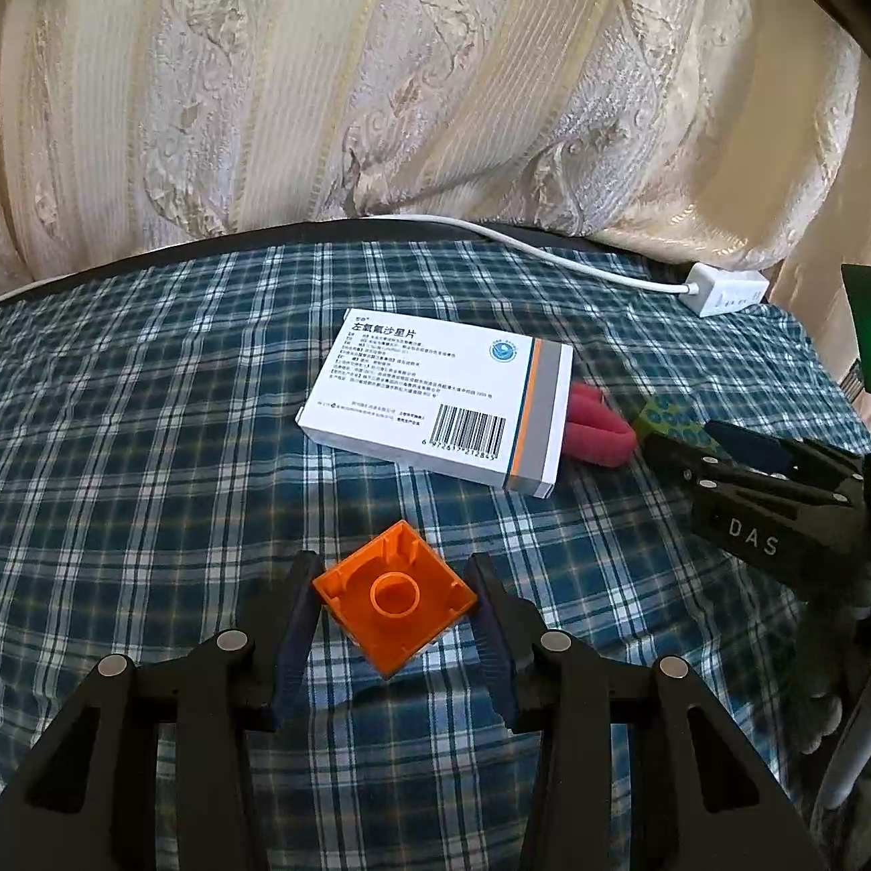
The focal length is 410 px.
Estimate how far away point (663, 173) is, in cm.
27.7
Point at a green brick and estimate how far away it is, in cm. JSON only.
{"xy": [667, 418], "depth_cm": 18.0}
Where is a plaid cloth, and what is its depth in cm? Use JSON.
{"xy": [54, 503], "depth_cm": 14.9}
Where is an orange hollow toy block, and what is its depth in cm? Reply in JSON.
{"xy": [393, 603], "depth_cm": 10.3}
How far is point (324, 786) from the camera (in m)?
0.095
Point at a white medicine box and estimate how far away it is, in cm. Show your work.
Position in the image: (440, 409)
Edges: (322, 365), (568, 425)
Size in the image = sqrt((568 - 322)^2 + (425 - 365)^2) = 253 px
True size ≈ 10.1 cm
Distance = focal length * true size / size in the image = 410 * 10.1 / 253 = 16.4 cm
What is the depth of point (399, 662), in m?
0.094
